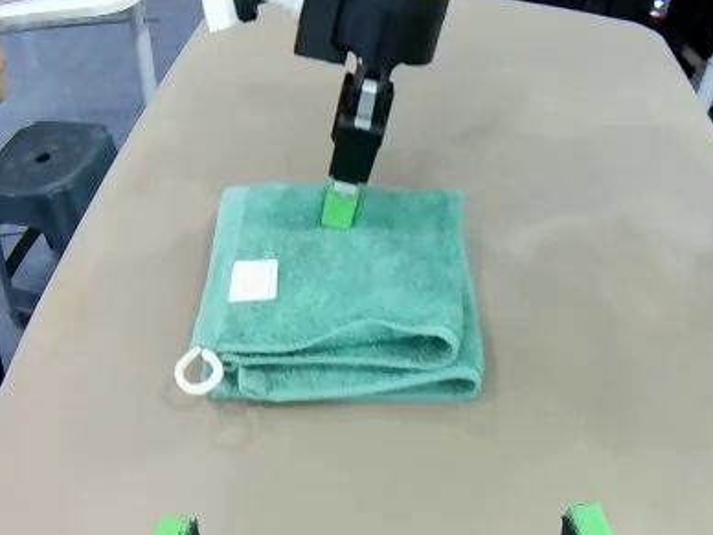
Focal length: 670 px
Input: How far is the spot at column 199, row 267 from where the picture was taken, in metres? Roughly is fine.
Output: 0.48 metres
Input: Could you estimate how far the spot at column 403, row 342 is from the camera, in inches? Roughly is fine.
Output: 16 inches
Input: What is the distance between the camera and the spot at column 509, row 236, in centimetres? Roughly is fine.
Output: 51 centimetres
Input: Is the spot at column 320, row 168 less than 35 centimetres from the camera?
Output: no
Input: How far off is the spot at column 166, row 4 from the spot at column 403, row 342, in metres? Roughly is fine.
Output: 3.05 metres
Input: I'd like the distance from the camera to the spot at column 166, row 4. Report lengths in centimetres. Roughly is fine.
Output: 299 centimetres
